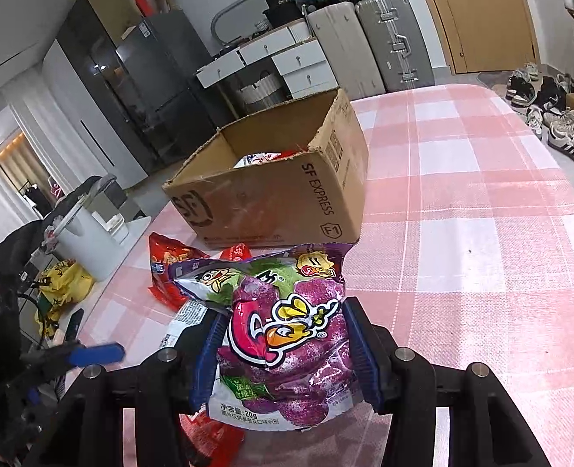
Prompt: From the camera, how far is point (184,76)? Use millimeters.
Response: Its depth is about 1935 mm.

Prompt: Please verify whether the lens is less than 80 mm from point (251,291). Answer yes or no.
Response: no

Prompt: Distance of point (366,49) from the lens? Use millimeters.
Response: Approximately 1471 mm.

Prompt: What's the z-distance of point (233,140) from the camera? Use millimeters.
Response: It's roughly 413 mm from the lens.

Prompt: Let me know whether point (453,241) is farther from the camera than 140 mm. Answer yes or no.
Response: yes

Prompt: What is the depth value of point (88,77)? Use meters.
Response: Roughly 2.12 m from the viewpoint.

